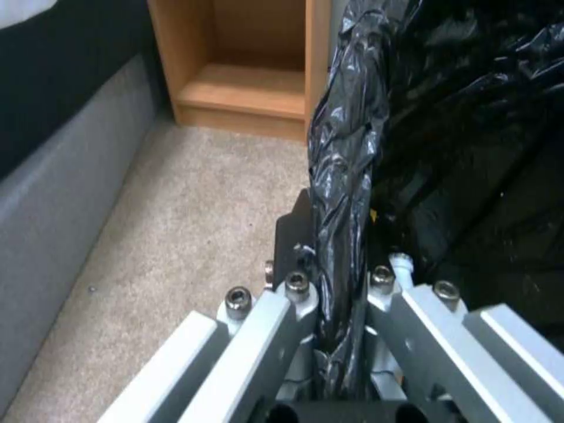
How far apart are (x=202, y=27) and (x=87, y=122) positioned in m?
0.455

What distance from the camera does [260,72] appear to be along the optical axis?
2.733ft

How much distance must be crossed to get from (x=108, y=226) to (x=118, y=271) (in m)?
0.108

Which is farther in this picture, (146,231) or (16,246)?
(146,231)

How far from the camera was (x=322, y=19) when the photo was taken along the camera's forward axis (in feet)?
2.334

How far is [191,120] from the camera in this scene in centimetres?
79.2

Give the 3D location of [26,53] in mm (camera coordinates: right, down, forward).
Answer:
(-348, -165, 387)

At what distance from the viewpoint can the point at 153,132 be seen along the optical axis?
0.780 meters

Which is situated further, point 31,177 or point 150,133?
point 150,133

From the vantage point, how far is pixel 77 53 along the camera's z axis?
0.472 metres

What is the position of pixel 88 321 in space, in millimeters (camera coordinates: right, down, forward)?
(-314, 132, 461)

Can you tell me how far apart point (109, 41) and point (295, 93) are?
0.424 m

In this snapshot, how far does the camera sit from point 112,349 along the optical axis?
43.1 centimetres

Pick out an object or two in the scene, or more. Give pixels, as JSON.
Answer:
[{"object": "trash bin", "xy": [447, 146]}]

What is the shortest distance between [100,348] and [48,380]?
72 mm

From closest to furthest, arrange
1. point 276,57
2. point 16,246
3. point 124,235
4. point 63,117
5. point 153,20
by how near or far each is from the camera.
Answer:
point 16,246
point 63,117
point 124,235
point 153,20
point 276,57

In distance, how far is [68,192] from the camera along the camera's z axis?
1.540ft

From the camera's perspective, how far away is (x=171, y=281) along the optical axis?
0.499 m
